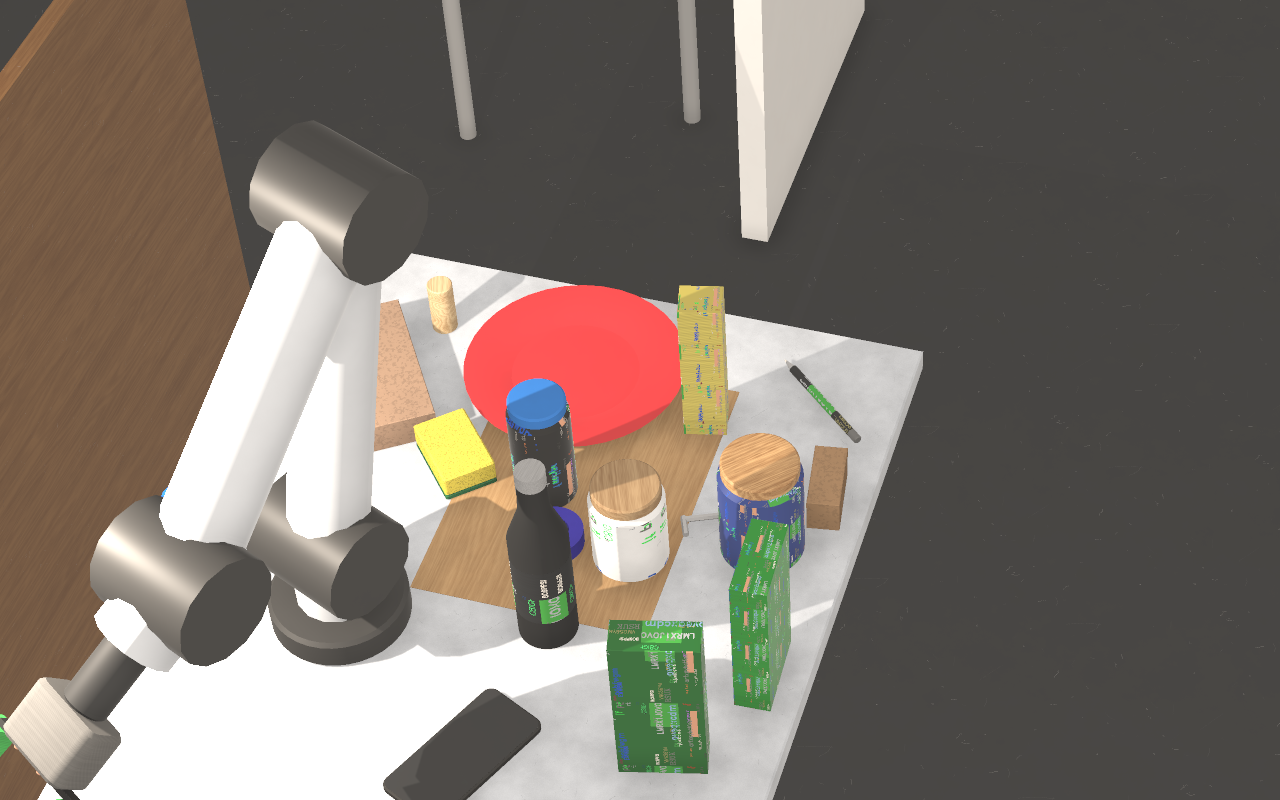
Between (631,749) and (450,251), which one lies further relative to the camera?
(450,251)

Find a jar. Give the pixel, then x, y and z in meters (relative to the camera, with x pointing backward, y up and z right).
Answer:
[760,492], at (-2.598, -0.089, 0.116)

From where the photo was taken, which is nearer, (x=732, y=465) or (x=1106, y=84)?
(x=732, y=465)

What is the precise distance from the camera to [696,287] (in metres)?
2.719

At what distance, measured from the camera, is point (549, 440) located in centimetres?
268.3

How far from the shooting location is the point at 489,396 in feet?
9.398

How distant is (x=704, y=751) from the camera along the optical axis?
98.65 inches

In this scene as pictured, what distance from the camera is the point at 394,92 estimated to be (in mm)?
4636

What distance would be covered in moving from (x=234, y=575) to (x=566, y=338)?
712mm

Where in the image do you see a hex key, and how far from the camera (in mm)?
(695, 518), 2742 mm

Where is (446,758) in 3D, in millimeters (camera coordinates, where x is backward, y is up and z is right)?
(-2551, -340, -184)

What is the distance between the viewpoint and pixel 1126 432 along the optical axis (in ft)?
13.159

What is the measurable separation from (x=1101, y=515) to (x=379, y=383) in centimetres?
142.6

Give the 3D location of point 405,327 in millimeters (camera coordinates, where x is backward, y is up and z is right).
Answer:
(-2907, 78, -254)

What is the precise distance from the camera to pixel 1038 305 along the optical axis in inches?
165.42

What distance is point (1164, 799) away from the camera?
3563 mm

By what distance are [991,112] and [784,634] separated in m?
2.106

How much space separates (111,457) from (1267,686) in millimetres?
1654

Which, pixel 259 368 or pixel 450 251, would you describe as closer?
pixel 259 368
